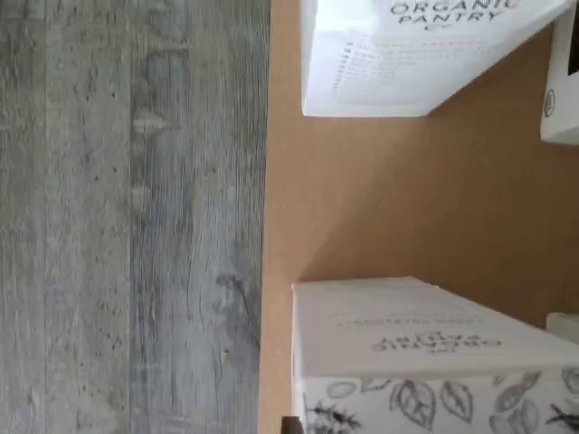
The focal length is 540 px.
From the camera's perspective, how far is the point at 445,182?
0.958ft

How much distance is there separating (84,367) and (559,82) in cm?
33.0

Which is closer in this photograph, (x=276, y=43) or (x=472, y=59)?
(x=472, y=59)

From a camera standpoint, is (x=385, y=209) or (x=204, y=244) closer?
(x=385, y=209)

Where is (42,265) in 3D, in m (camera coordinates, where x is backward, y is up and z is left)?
(-0.361, -0.025, 0.168)

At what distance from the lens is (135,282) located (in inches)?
14.29

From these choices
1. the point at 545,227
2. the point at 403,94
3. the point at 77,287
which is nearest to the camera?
the point at 403,94

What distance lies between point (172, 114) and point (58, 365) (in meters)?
0.182

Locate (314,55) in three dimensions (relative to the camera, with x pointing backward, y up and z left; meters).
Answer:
(-0.178, 0.056, -0.006)

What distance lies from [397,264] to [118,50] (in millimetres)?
227

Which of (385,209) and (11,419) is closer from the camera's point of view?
(385,209)

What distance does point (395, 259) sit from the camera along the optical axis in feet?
0.964

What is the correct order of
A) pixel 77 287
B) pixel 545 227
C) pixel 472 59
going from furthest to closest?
pixel 77 287 > pixel 545 227 > pixel 472 59

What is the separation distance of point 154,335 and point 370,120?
200 mm

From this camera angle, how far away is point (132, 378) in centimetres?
36.5

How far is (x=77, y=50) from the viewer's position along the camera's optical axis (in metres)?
0.357

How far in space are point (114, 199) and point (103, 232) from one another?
23 millimetres

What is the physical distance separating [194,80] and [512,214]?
0.702 ft

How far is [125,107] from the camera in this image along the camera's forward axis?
35.9cm

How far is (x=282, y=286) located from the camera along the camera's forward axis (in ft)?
0.970

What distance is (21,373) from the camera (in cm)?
36.3

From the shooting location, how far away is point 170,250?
0.363m

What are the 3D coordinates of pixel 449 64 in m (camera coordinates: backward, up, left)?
(-0.181, 0.054, -0.050)
